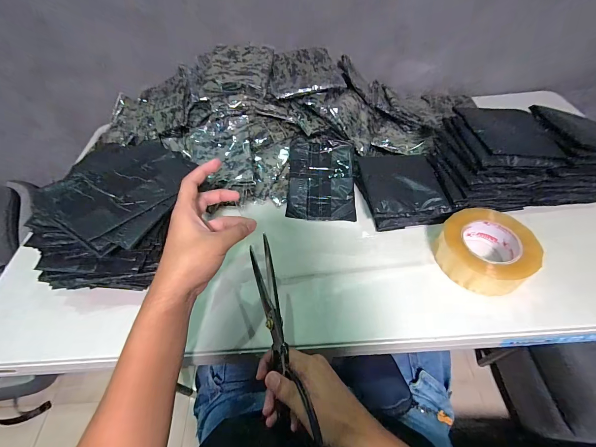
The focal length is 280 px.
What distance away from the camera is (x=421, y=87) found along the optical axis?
732 mm

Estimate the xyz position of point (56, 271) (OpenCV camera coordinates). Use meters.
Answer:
(-0.336, 0.067, 0.391)

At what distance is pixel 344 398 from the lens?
1.026 ft

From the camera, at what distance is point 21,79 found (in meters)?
0.707

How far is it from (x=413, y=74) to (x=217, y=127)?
510 mm

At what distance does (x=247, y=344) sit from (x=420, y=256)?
1.017ft

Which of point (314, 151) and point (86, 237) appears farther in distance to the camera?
point (314, 151)

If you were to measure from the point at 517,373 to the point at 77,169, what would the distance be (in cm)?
122.1

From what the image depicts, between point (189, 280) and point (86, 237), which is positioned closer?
point (189, 280)

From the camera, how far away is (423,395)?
0.470 m

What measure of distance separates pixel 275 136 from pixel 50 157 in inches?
29.33

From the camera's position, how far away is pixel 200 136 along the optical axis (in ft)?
1.905

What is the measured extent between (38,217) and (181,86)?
384mm

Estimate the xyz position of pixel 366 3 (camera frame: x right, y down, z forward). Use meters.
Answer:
(0.145, -0.465, 0.595)

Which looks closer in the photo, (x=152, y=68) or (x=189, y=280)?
(x=189, y=280)

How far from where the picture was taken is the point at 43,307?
1.507 ft

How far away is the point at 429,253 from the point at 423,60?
51.4 cm

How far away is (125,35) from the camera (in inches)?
24.81

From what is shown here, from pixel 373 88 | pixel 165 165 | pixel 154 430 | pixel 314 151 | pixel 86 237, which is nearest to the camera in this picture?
pixel 154 430

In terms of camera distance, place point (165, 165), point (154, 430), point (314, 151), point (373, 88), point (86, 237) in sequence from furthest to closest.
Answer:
1. point (373, 88)
2. point (314, 151)
3. point (165, 165)
4. point (86, 237)
5. point (154, 430)

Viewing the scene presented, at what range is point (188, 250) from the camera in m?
0.297

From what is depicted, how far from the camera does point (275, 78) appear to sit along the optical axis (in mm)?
549

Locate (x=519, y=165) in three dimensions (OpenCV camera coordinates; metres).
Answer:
(0.347, -0.092, 0.441)
